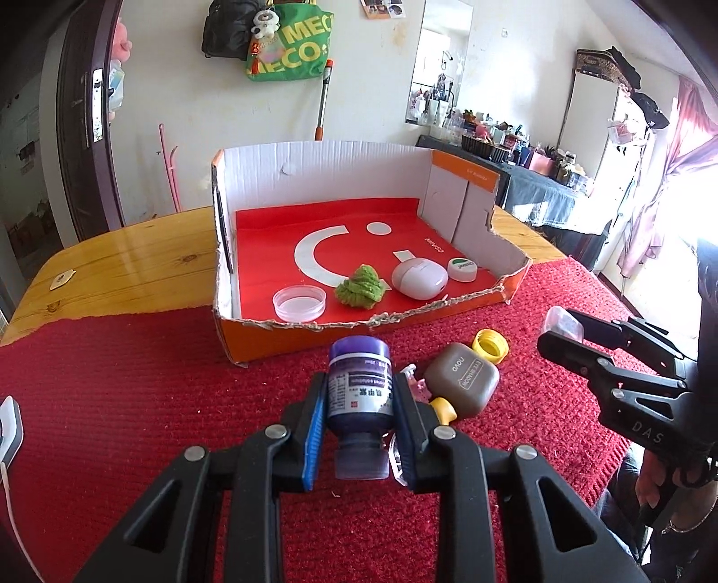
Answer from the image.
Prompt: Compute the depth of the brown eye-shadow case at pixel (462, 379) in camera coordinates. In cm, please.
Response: 17.2 centimeters

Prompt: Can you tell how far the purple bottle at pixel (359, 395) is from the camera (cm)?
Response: 10.2 centimeters

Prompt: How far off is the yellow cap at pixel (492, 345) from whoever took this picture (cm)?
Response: 20.9 centimeters

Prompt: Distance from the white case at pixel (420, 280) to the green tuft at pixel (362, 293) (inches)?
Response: 2.2 inches

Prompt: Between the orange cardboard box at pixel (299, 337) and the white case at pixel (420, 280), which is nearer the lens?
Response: the orange cardboard box

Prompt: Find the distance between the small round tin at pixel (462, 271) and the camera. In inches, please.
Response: 10.4 inches

